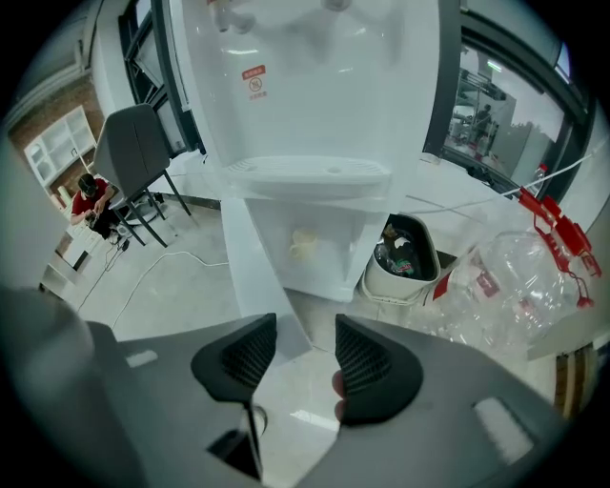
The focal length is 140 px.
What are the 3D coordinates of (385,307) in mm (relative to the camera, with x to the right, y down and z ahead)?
(287, 228, 449)

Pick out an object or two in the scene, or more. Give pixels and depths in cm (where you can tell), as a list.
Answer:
- cabinet (319, 249): 48.3 cm
- door (255, 277)

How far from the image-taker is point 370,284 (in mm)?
388

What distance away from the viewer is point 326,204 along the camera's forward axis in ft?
0.631

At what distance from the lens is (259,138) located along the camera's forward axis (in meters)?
0.174

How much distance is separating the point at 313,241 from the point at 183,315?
2.040 feet

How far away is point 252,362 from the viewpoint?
0.241 ft

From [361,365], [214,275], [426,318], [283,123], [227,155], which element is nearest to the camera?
[361,365]

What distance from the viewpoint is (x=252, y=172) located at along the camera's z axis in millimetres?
166

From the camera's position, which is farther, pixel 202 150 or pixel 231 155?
pixel 202 150

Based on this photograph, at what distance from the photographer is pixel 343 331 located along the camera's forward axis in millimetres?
96

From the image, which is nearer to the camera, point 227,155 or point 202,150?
point 227,155

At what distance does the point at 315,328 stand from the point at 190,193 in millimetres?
1260

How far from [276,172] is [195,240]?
2.841 ft

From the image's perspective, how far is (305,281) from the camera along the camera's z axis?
484 mm

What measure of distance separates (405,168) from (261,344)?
0.217 m

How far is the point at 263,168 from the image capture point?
0.552 feet

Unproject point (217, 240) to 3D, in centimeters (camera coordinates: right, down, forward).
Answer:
(-48.7, -1.6, 73.2)
